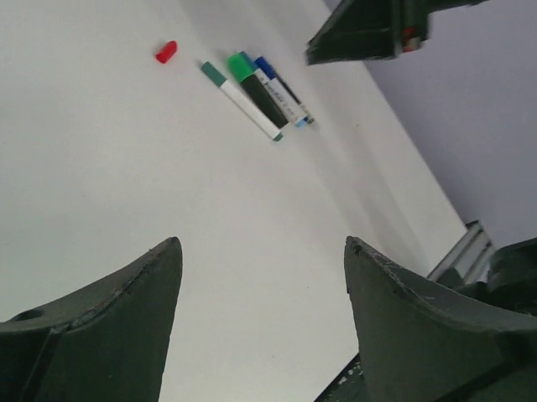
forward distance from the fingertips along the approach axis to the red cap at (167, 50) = 28.5 centimetres
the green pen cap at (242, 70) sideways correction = left by 2.8 centimetres
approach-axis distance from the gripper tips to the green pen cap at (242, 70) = 32.0 centimetres
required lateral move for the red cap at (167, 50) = left
